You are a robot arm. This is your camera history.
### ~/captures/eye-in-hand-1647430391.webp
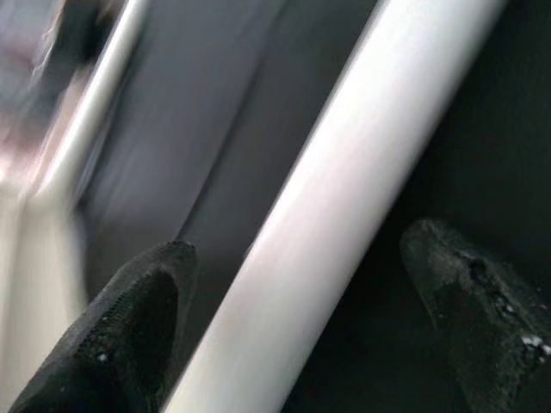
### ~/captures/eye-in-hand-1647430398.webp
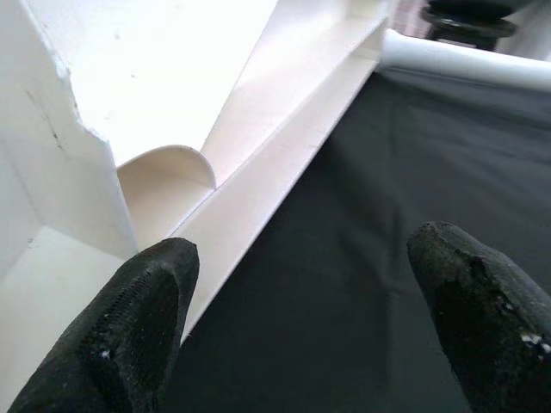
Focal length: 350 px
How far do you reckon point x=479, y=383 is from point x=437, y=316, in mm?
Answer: 19 mm
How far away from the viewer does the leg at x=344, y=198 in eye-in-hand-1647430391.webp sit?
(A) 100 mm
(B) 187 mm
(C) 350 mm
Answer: (A) 100 mm
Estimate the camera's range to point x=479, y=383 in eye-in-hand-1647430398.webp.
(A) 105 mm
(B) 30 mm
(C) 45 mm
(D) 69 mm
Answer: (D) 69 mm
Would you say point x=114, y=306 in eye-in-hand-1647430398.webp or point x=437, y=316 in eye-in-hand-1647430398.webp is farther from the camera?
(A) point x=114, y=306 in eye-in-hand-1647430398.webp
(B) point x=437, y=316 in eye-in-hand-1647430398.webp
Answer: (B) point x=437, y=316 in eye-in-hand-1647430398.webp
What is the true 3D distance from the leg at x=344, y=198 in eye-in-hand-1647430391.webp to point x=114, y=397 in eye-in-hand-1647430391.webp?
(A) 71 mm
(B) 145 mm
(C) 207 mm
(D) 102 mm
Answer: (A) 71 mm
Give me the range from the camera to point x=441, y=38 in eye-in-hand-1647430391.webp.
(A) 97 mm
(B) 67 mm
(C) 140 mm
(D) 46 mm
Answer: (A) 97 mm
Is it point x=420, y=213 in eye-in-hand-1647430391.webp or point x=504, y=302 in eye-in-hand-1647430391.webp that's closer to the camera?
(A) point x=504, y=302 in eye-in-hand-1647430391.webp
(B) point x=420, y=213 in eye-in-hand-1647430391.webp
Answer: (A) point x=504, y=302 in eye-in-hand-1647430391.webp
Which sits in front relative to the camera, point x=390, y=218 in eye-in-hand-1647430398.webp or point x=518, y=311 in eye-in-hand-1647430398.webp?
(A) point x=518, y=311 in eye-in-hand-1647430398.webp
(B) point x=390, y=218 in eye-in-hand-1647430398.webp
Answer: (A) point x=518, y=311 in eye-in-hand-1647430398.webp
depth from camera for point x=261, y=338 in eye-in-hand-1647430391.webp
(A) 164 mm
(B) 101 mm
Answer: (B) 101 mm
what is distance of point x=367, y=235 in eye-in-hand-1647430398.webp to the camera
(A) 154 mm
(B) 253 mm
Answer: (B) 253 mm
